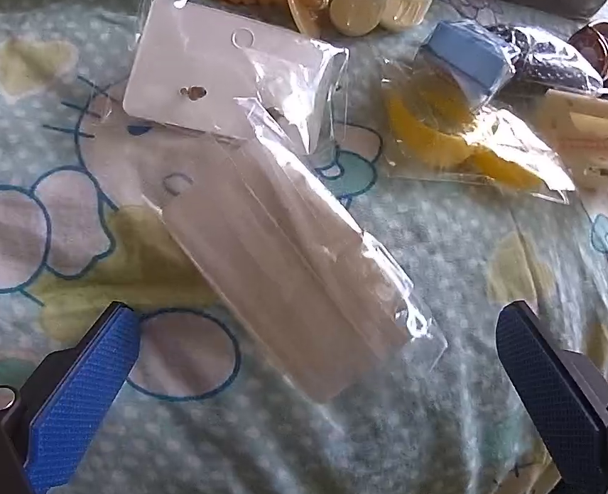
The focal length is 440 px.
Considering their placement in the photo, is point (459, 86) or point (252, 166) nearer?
point (252, 166)

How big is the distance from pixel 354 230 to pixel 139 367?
6.8 centimetres

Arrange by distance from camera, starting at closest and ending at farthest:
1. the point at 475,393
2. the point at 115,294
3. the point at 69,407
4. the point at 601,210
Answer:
1. the point at 69,407
2. the point at 115,294
3. the point at 475,393
4. the point at 601,210

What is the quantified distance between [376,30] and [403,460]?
0.527 feet

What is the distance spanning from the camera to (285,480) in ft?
0.370

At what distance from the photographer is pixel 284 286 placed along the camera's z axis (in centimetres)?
11.5

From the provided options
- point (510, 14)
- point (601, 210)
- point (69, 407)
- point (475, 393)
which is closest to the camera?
point (69, 407)

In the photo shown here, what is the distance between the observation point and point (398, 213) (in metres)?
0.139

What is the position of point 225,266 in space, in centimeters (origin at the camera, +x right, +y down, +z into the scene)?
(-2.1, 0.5, 11.5)

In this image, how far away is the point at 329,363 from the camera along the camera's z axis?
0.117 m

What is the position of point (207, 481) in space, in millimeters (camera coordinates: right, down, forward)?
(-26, 66, 107)

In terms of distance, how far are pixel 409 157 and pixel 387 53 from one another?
0.047m

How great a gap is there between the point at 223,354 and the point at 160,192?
49mm

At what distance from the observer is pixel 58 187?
0.365 feet

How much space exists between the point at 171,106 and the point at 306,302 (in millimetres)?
69

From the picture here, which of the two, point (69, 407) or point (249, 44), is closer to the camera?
point (69, 407)

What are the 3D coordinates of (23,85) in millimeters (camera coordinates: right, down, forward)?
(-93, -49, 115)

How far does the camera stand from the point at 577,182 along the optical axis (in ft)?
0.575

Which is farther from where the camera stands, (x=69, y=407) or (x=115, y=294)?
(x=115, y=294)

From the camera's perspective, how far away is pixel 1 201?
0.344 feet

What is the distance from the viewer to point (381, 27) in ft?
0.535

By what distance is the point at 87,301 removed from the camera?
10.7cm

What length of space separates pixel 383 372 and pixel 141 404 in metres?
0.068
